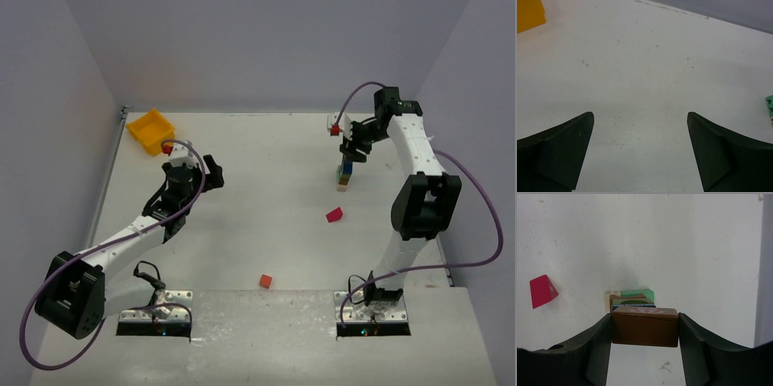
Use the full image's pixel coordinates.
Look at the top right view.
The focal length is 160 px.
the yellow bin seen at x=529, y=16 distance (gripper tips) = 32.1 cm
